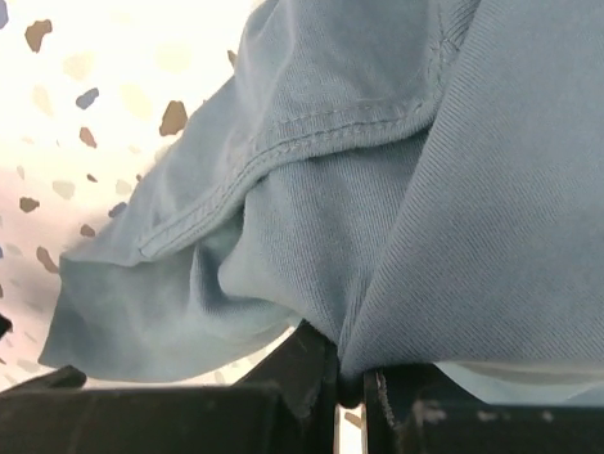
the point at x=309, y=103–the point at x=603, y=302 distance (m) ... 0.09
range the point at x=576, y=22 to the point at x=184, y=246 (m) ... 0.16
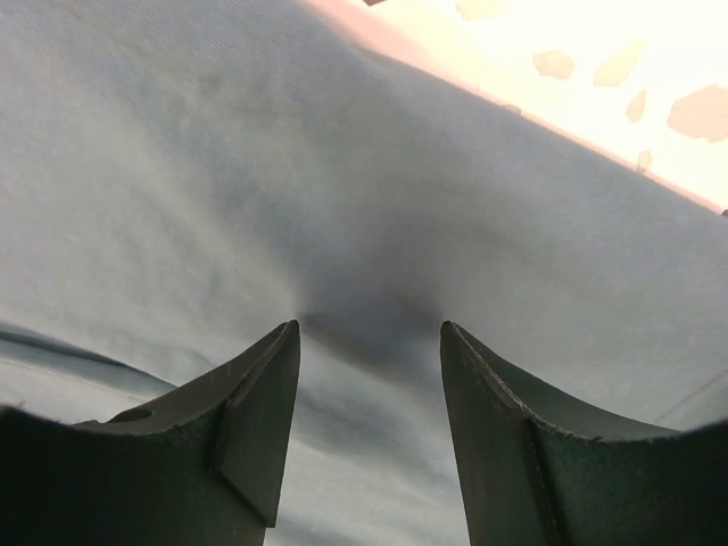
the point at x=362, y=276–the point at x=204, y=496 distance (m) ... 0.10
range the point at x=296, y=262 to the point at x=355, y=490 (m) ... 0.12
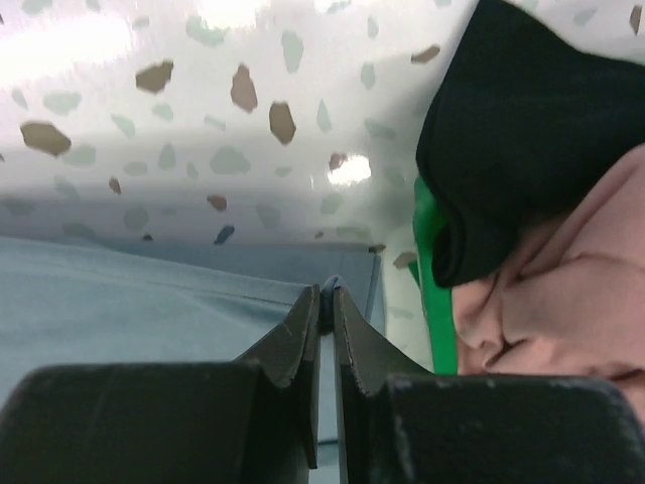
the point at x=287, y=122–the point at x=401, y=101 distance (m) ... 0.06
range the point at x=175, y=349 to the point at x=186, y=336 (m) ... 0.01
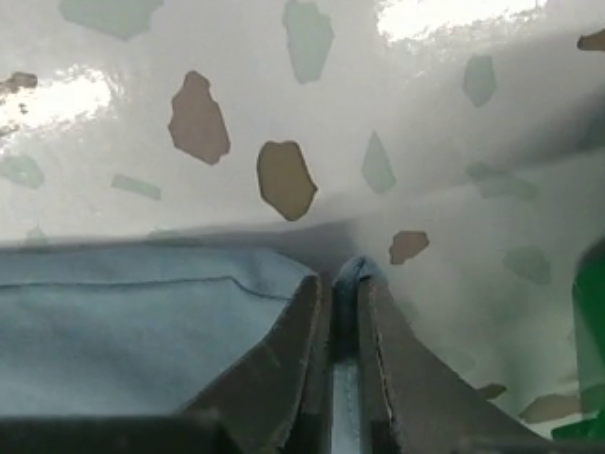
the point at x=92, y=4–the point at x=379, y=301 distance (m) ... 0.08
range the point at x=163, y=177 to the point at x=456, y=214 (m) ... 0.07
